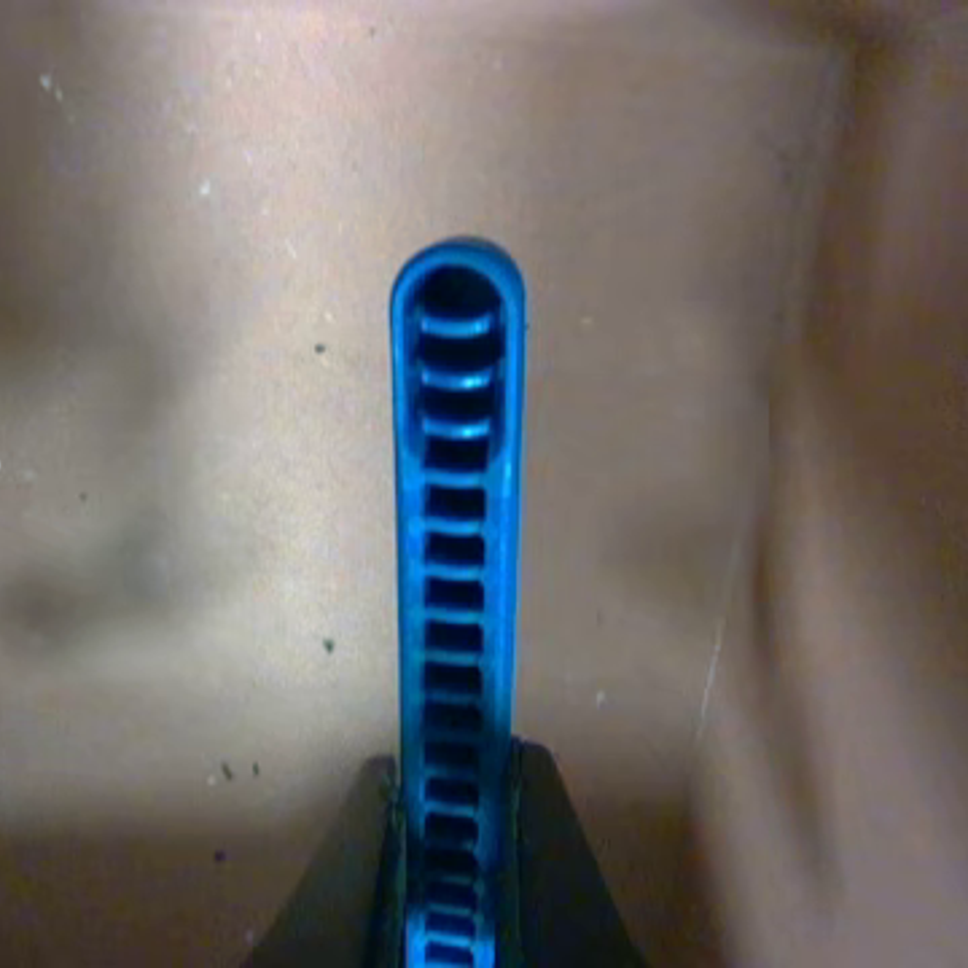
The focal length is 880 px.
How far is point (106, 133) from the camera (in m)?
0.131
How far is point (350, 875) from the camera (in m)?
0.067
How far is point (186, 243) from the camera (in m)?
0.137
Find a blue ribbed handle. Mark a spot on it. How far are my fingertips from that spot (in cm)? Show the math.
Where the fingertips would meet: pixel (415, 801), depth: about 9.5 cm
Blue ribbed handle: pixel (458, 307), depth: about 7.1 cm
Forward = object depth - fingertip depth = 7.1 - 9.5 = -2.4 cm
Right of the fingertips: about 0.4 cm
Down from the fingertips: about -4.9 cm
Total distance = sqrt(forward^2 + right^2 + down^2) = sqrt((-2.4)^2 + 0.4^2 + (-4.9)^2) = 5.5 cm
